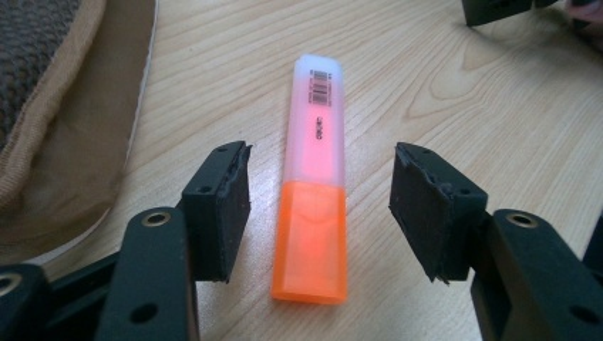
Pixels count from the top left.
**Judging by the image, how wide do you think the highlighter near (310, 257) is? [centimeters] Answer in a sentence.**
A grasp on the highlighter near (310, 257) requires a jaw opening of about 2.3 cm.

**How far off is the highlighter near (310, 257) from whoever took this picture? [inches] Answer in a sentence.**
The estimated depth of the highlighter near (310, 257) from the camera is 3.9 in.

